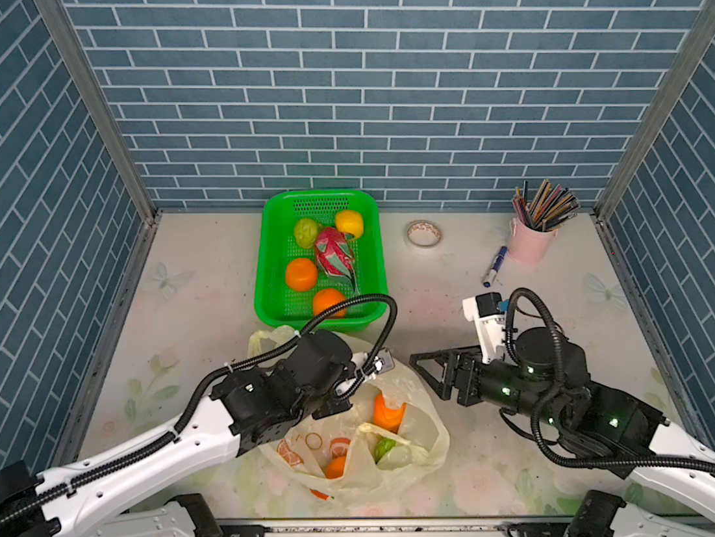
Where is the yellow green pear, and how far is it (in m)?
(306, 231), 1.109 m
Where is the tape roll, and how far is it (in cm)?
(423, 234), 118.8 cm
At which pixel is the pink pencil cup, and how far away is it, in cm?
(526, 246), 110.6 cm
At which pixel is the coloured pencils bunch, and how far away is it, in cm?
(545, 210), 107.6 cm
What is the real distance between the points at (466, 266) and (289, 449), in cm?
58.6
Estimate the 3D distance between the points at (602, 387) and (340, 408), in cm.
34.5
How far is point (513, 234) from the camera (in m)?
1.087
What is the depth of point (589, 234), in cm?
121.7
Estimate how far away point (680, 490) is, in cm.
48.1
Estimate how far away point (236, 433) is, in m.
0.511
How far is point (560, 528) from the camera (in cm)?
77.1
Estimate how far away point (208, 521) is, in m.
0.667
